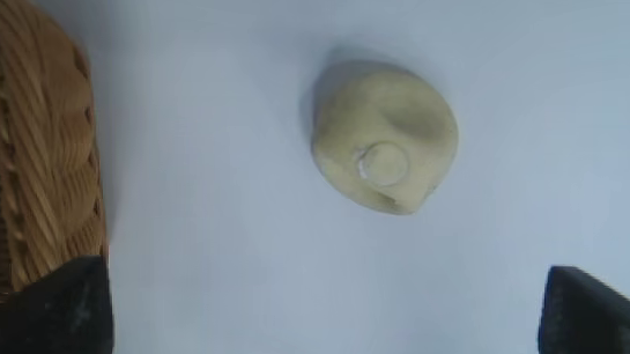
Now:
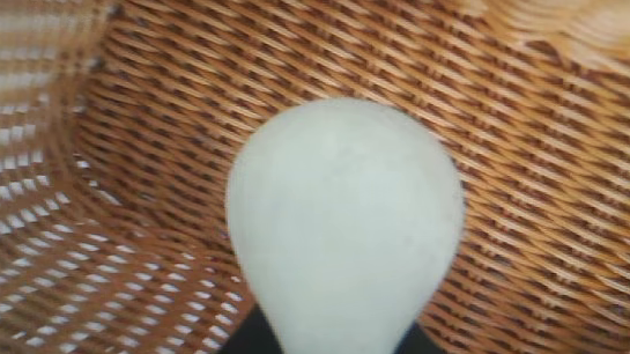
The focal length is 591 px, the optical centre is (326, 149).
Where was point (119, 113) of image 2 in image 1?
out of view
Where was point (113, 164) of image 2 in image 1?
out of view
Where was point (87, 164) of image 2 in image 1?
out of view
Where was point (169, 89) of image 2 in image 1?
out of view
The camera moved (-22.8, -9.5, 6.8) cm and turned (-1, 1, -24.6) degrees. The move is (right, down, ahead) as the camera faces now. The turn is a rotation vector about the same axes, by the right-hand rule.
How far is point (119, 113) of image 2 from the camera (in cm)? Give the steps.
Match in image 1: out of view, so can't triangulate
Depth by eye: about 22.6 cm
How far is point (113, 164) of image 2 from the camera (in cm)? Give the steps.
Match in image 1: out of view, so can't triangulate
Depth by eye: about 23.0 cm
